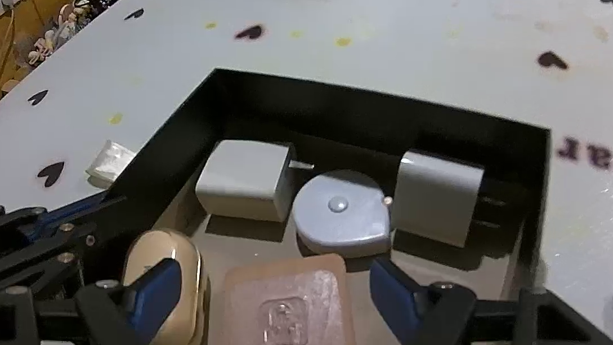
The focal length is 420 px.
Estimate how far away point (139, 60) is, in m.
0.43
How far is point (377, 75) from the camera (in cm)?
32.1
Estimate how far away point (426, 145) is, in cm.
21.0
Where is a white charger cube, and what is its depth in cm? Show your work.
Pixel: (243, 180)
Edges: (200, 174), (291, 184)
Size in pixels = √((291 − 200)² + (184 − 174)²) = 92 px
Physical size ≈ 5.5 cm
Distance = focal length × physical size ÷ size in pixels = 420 × 5.5 ÷ 92 = 25.1 cm
